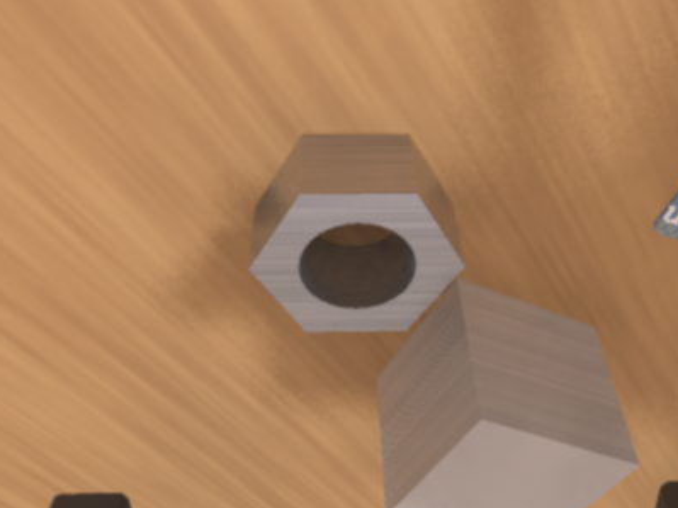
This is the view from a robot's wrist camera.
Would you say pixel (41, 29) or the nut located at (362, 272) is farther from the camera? It's the nut located at (362, 272).
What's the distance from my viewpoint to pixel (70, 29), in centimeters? It's roughly 15.4 centimeters from the lens.
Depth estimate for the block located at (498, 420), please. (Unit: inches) 6.7 inches.
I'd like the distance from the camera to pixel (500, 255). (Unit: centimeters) Around 19.4 centimeters.
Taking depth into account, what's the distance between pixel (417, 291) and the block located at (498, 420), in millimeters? Best guess: 32 millimeters.
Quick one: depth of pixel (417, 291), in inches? Estimated at 6.8 inches.
